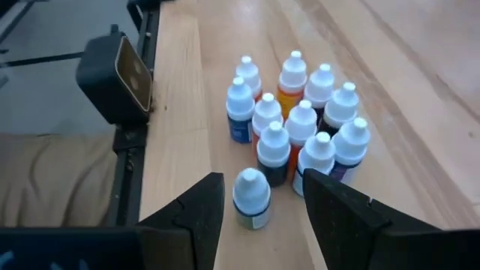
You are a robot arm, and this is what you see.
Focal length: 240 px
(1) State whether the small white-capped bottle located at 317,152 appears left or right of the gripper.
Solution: Right
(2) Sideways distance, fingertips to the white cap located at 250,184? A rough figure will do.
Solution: 6 mm left
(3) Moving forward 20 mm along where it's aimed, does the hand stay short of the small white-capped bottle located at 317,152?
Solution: No
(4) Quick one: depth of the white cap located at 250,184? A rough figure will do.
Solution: 104 mm
